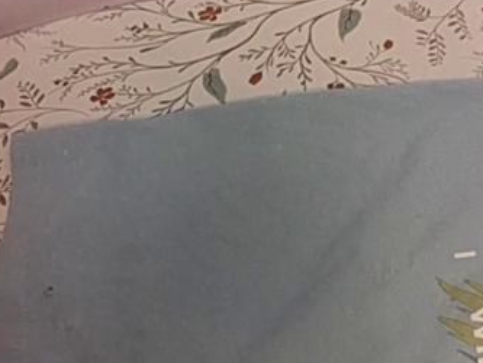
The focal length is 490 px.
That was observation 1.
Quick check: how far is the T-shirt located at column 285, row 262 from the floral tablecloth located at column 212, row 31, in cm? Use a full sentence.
The straight-line distance between the T-shirt located at column 285, row 262 and the floral tablecloth located at column 212, row 31 is 16.8cm.
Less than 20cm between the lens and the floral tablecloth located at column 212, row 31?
No
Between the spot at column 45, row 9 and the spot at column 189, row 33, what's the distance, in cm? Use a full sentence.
The Euclidean distance from the spot at column 45, row 9 to the spot at column 189, row 33 measures 13.3cm.
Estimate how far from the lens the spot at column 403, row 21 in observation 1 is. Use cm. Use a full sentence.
The camera is separated from the spot at column 403, row 21 in observation 1 by 30.4cm.
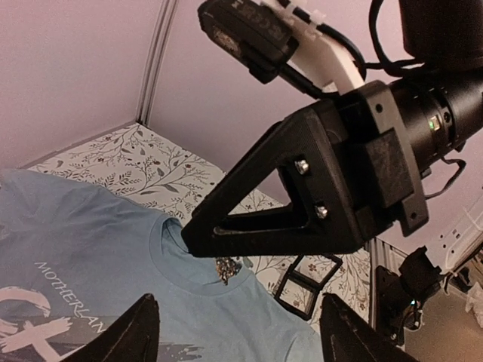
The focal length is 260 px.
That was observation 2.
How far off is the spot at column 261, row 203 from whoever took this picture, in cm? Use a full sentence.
The distance from the camera to the spot at column 261, row 203 is 56.9cm.
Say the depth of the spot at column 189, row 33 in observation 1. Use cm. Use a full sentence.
The z-distance from the camera to the spot at column 189, row 33 in observation 1 is 31.7cm.
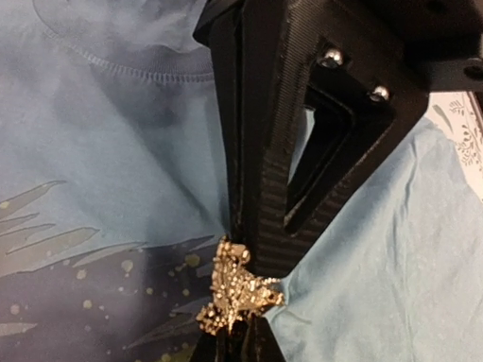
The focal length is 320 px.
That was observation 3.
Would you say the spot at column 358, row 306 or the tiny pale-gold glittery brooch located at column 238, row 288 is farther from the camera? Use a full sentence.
Depth comparison of the spot at column 358, row 306 and the tiny pale-gold glittery brooch located at column 238, row 288: the farther is the spot at column 358, row 306.
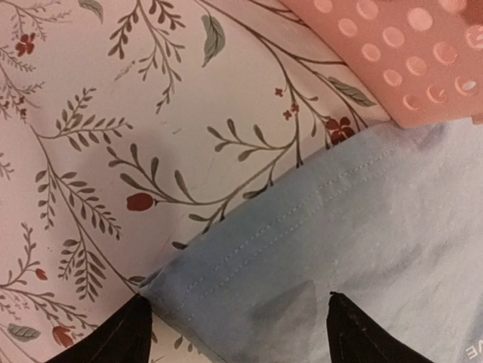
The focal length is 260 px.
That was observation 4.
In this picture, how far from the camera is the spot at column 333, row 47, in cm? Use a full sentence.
The depth at the spot at column 333, row 47 is 10.8cm.
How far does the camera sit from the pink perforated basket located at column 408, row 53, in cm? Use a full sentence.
From the viewpoint of this photo, the pink perforated basket located at column 408, row 53 is 7.7cm away.
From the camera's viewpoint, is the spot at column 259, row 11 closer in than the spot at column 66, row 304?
No
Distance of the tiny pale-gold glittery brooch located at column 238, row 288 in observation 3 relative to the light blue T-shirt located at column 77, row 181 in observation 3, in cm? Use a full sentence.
The Euclidean distance from the light blue T-shirt located at column 77, row 181 in observation 3 to the tiny pale-gold glittery brooch located at column 238, row 288 in observation 3 measures 7.2cm.
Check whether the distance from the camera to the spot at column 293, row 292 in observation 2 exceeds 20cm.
Yes
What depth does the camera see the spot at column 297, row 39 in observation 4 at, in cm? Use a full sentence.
The distance between the lens and the spot at column 297, row 39 in observation 4 is 11.1cm.
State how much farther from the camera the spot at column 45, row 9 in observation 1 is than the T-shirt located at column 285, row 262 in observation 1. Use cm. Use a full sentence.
The extra depth of the spot at column 45, row 9 in observation 1 over the T-shirt located at column 285, row 262 in observation 1 is 12.9cm.
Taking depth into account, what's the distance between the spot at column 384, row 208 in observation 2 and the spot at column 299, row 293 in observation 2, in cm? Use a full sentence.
Between the spot at column 384, row 208 in observation 2 and the spot at column 299, row 293 in observation 2, the distance is 35.6cm.
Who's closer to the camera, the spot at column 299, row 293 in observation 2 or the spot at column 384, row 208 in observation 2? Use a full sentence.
Of the two, the spot at column 299, row 293 in observation 2 and the spot at column 384, row 208 in observation 2, the one nearest the camera is the spot at column 384, row 208 in observation 2.
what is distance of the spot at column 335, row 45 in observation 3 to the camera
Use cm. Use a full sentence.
The distance from the camera to the spot at column 335, row 45 in observation 3 is 7.2cm.
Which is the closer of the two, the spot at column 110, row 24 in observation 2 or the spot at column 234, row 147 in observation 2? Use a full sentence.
In the comparison between the spot at column 110, row 24 in observation 2 and the spot at column 234, row 147 in observation 2, the closer to the camera is the spot at column 110, row 24 in observation 2.
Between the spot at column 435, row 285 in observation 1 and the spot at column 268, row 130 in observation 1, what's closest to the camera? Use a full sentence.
Of the spot at column 435, row 285 in observation 1 and the spot at column 268, row 130 in observation 1, the one in front from the camera's view is the spot at column 435, row 285 in observation 1.
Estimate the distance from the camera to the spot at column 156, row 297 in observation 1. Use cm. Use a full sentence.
In camera coordinates, the spot at column 156, row 297 in observation 1 has a depth of 22.7cm.
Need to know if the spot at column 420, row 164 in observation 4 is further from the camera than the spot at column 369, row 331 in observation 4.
Yes
